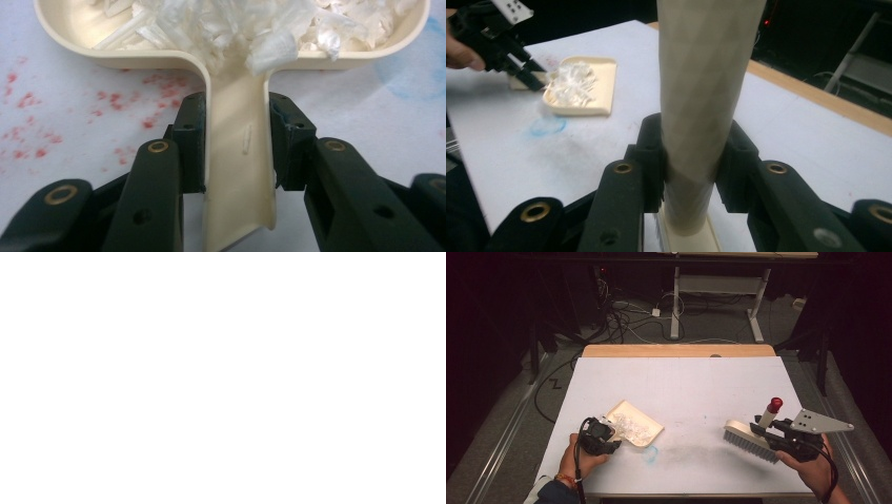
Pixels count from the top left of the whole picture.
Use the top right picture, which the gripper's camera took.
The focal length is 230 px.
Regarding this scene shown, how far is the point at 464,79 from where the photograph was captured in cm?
41.5

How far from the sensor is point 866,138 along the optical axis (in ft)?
1.17

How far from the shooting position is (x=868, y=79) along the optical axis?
4.377 ft

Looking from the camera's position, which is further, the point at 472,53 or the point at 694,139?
the point at 472,53

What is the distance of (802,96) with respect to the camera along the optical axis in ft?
1.54

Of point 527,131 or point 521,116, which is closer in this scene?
point 527,131

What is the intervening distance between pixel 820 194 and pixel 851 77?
1.50 m

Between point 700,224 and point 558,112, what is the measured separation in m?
0.31

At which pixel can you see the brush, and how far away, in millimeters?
[704,79], 60 millimeters

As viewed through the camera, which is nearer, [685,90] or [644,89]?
[685,90]

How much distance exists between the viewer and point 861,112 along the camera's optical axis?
43.8cm

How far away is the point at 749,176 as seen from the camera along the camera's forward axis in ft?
0.26

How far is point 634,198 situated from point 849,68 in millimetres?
1759

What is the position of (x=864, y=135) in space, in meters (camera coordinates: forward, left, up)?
(0.361, -0.313, -0.015)

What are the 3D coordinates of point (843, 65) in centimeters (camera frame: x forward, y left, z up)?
(136.1, -105.2, 36.8)

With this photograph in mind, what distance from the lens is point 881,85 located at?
130.4 centimetres

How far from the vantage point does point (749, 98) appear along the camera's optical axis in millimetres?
419

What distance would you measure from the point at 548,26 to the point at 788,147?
108.6 centimetres
